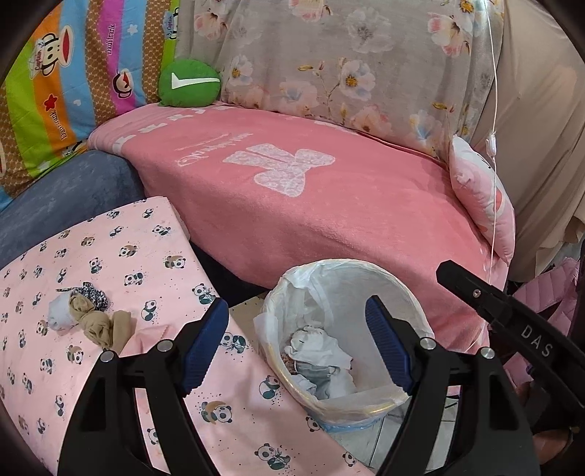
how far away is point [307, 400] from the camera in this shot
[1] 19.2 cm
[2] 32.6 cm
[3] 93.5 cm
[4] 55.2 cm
1
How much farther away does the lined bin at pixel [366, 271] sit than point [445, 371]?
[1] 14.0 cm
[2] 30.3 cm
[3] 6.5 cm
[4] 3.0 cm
2
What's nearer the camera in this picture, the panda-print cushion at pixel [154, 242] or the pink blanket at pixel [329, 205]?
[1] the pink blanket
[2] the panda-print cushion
2
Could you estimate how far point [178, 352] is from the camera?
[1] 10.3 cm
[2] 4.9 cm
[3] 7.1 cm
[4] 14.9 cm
3
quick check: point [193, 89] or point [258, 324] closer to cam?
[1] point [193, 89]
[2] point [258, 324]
2
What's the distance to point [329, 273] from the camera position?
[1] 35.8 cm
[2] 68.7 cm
1
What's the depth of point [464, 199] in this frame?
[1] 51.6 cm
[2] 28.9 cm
1
